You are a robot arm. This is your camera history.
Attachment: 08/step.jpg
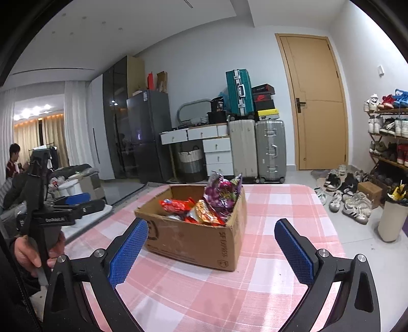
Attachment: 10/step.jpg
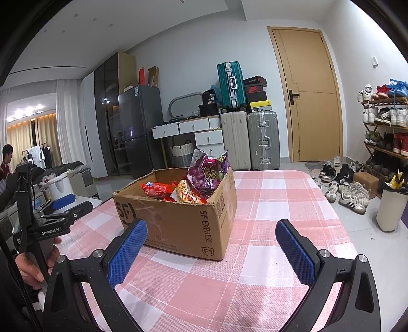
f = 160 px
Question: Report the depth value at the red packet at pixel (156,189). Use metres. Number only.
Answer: 0.31

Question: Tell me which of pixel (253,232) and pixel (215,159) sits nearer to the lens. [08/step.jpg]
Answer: pixel (253,232)

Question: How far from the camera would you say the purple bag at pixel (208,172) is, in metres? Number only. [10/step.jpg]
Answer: 0.30

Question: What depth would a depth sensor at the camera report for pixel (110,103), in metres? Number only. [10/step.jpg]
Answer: 2.36

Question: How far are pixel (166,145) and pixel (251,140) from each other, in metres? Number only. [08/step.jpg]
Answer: 1.39

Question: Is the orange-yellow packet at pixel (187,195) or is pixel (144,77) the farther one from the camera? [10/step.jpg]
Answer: pixel (144,77)

